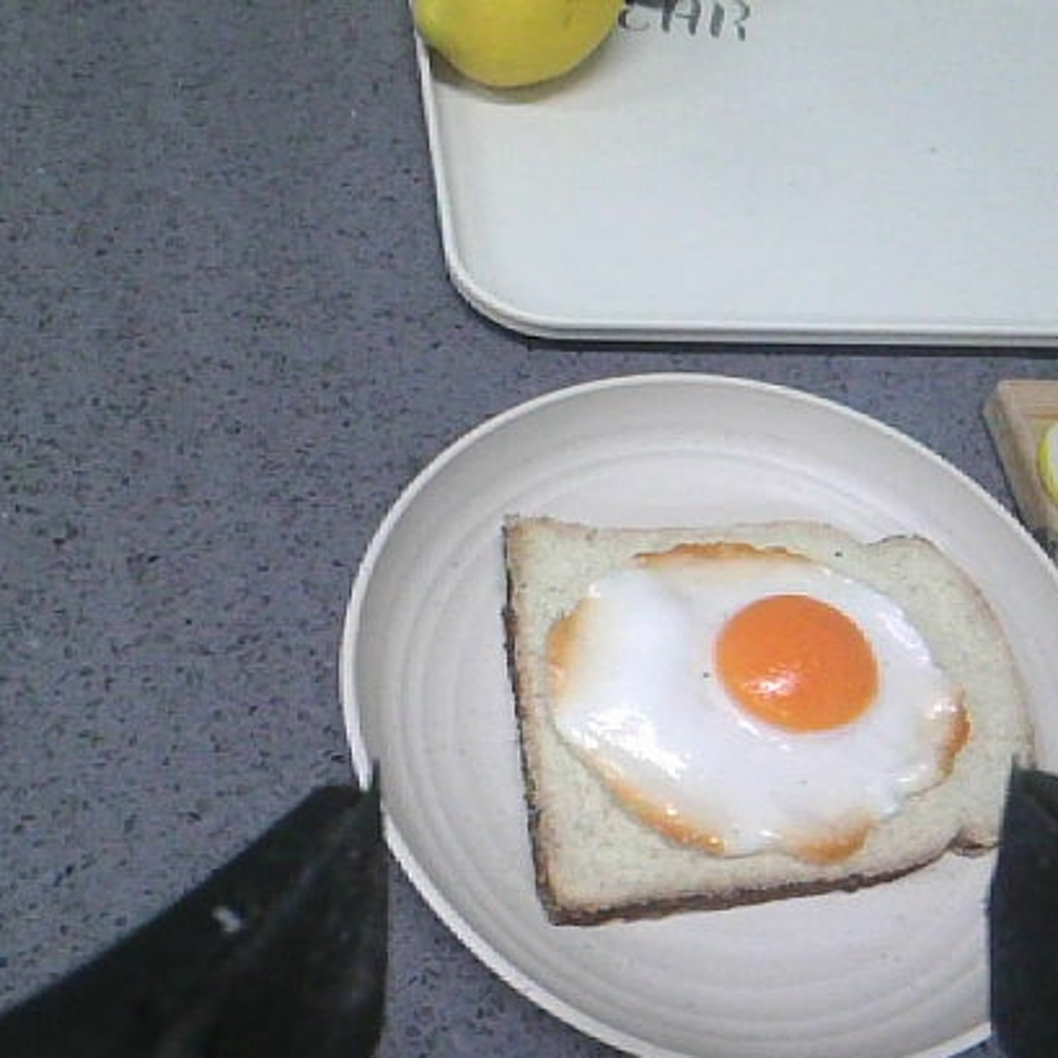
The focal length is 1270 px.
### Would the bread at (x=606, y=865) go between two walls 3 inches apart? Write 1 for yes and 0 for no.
0

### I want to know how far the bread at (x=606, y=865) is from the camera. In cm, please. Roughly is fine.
29 centimetres

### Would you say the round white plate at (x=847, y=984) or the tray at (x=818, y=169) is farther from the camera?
the tray

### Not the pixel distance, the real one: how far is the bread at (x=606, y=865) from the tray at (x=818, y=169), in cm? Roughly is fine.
31 centimetres

